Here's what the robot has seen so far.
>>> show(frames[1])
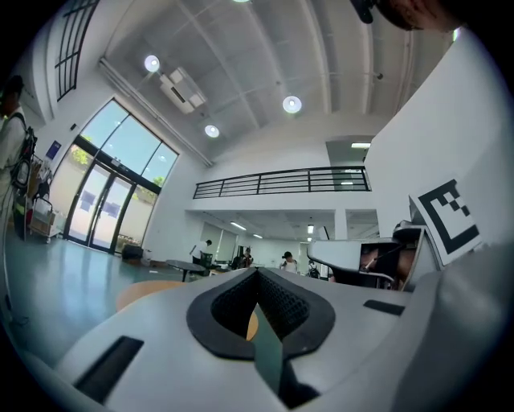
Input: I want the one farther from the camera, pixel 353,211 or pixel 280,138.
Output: Pixel 280,138
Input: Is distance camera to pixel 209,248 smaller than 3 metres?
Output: No
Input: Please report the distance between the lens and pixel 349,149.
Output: 3.86 metres
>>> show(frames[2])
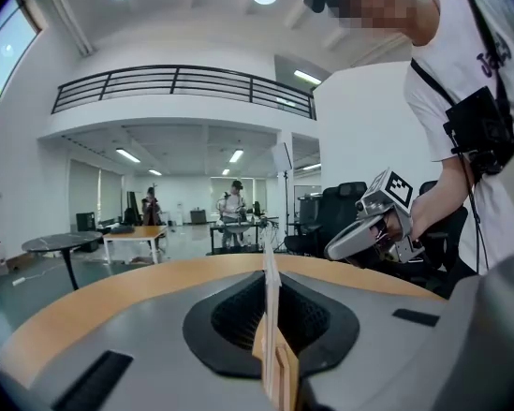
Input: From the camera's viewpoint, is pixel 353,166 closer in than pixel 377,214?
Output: No
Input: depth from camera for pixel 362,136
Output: 1.83 metres
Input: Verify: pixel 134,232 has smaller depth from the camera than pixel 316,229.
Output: No
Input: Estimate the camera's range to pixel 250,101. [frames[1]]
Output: 3.45 metres
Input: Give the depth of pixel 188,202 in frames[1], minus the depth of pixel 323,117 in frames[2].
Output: 2.11 metres
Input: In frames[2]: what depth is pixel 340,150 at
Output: 2.26 metres
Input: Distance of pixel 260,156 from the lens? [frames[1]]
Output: 4.11 metres
